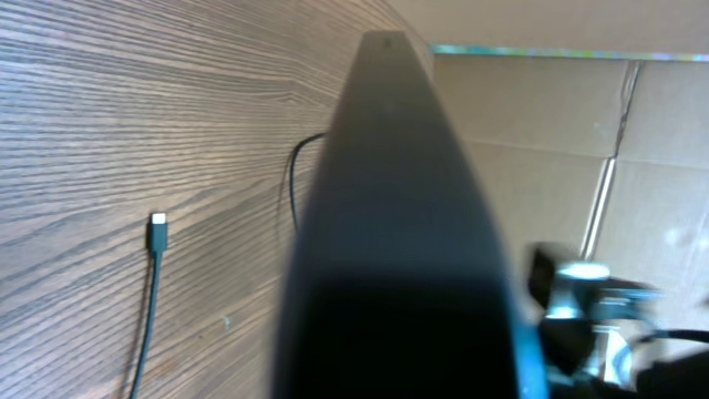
(1) What is the direct line distance between the spot at (444,51) and the spot at (160,81)? I need it in meters. Digits only.
Solution: 0.800
(2) Compare the spot at (54,87) with the spot at (287,78): which one is closer to the camera?
Solution: spot at (54,87)
(3) In terms of distance from the camera, does the spot at (257,21) exceed the spot at (67,135)?
Solution: Yep
(4) What's the z-distance of the spot at (599,203) from the camera? I need it in meters. Digits only.
Solution: 0.828
(5) From the camera's viewpoint, is the spot at (160,81) closer in than the spot at (444,51)?
Solution: Yep
(6) Any idea how far the spot at (54,87) is from the spot at (287,78)? I need it in meters. Digits only.
Solution: 0.216
(7) How far would I have to move to get from the spot at (67,135) to the spot at (257,21) in a straight line? I need it in meters. Digits only.
Solution: 0.189
